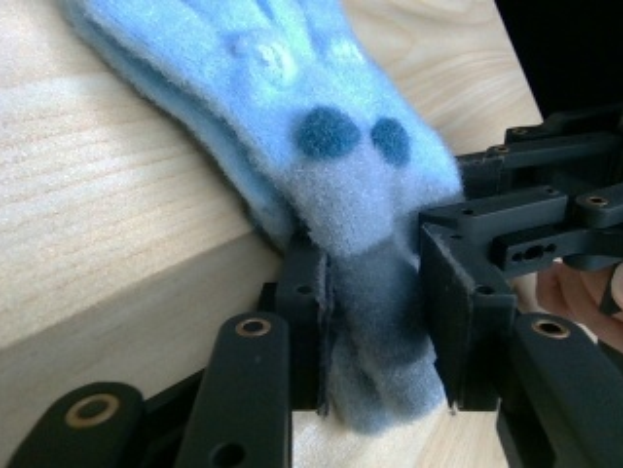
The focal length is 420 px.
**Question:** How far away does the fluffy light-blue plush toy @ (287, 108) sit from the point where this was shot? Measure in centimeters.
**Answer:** Roughly 10.1 cm

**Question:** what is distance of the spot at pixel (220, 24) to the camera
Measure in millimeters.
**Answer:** Roughly 100 mm

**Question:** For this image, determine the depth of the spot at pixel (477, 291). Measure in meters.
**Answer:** Roughly 0.068 m

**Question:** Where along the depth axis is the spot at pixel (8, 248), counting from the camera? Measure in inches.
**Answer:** Roughly 2.7 in

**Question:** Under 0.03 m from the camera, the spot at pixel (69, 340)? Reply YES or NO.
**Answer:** NO

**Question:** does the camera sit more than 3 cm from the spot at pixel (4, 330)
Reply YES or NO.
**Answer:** YES

